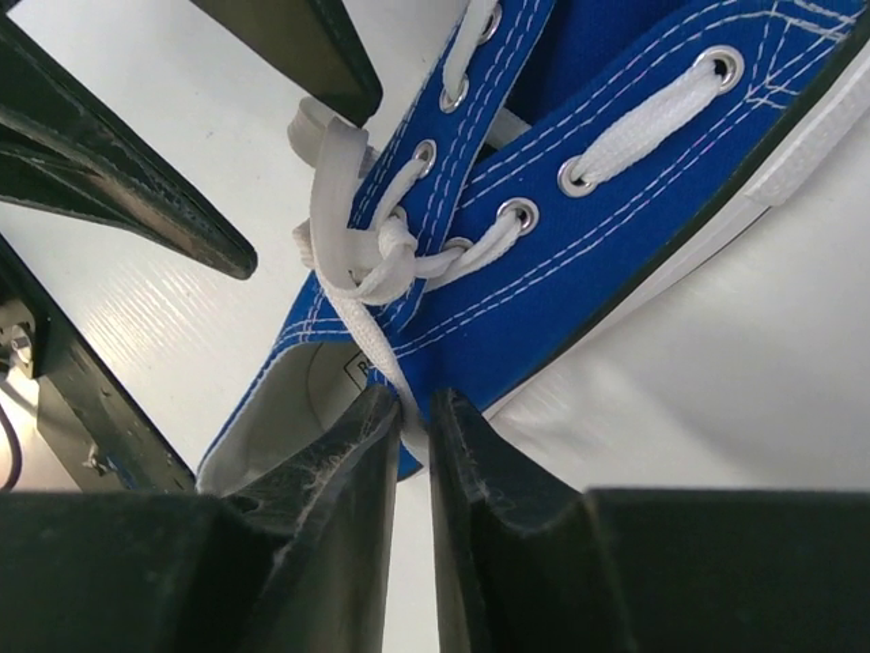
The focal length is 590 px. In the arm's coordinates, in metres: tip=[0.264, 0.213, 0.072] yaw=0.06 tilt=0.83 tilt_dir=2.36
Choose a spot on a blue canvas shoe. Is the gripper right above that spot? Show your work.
Blue canvas shoe: pixel (620, 123)
Spot straight below the gripper: (413, 395)
Gap right in the image ≈ 0.040 m
Gap up in the image ≈ 0.067 m
Image right, in the arm's axes = (cos(yaw), sin(yaw)) = (cos(0.06), sin(0.06)) = (0.998, 0.060)
Image up, in the arm's axes = (-sin(yaw), cos(yaw)) = (-0.060, 0.998)
Move = gap right × image right + gap up × image up = 0.040 × (0.998, 0.060) + 0.067 × (-0.060, 0.998) = (0.036, 0.069) m
Goal = tip + move = (0.264, 0.213) + (0.036, 0.069) = (0.300, 0.282) m
Length of the move = √(0.036² + 0.069²) = 0.078 m
Lined up (within 0.02 m)? 0.078 ≥ 0.02, so no
